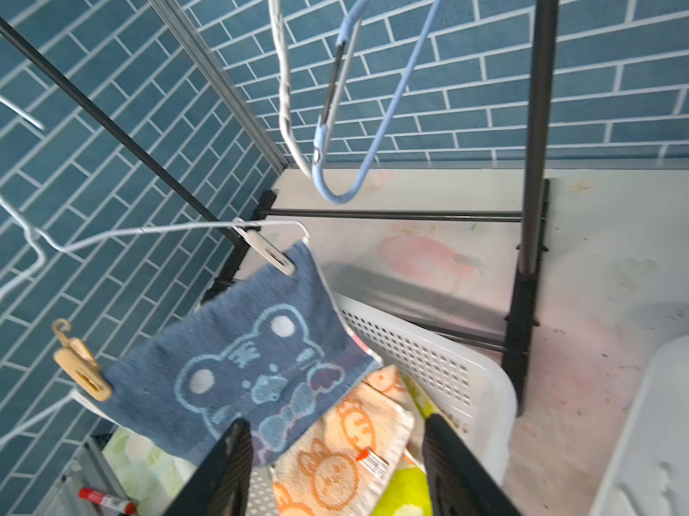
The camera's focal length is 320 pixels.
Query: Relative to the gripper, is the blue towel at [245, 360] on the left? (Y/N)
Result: Y
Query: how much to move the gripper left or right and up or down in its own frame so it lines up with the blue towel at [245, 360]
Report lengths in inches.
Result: left 3.7, down 6.7
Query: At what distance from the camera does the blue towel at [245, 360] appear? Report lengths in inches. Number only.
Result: 13.6
